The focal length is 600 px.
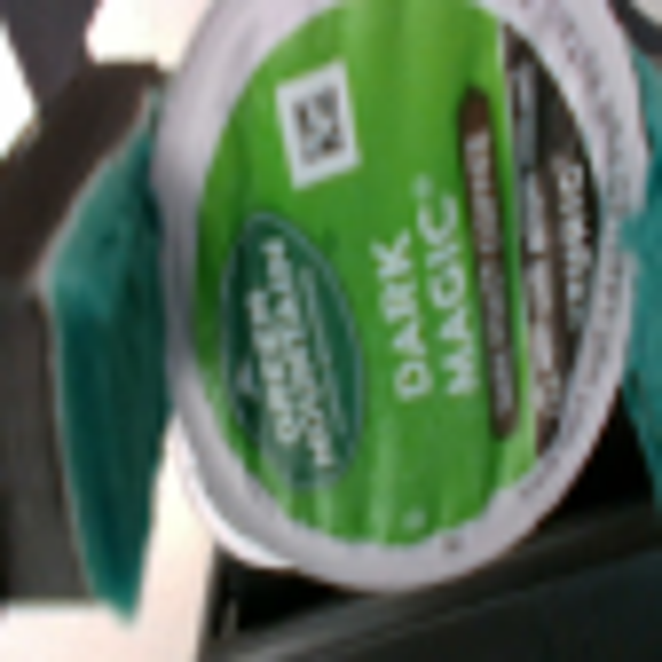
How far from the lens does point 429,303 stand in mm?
97

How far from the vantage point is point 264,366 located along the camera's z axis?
0.341 feet

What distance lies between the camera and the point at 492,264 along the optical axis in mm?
95

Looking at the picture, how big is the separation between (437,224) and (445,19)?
0.107ft

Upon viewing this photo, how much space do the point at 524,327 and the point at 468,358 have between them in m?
0.01

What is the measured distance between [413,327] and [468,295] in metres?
0.01

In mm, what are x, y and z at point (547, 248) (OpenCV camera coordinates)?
(35, -14, 94)

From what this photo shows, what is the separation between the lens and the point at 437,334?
0.10 m

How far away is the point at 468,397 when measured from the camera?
10.1cm

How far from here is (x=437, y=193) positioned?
9.3cm

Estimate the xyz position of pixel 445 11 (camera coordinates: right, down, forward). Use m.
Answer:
(0.017, -0.050, 0.084)

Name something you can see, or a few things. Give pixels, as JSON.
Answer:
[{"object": "kcup", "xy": [374, 256]}]

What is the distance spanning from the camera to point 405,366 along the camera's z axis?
10.1 cm

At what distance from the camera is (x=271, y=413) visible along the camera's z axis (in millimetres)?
106
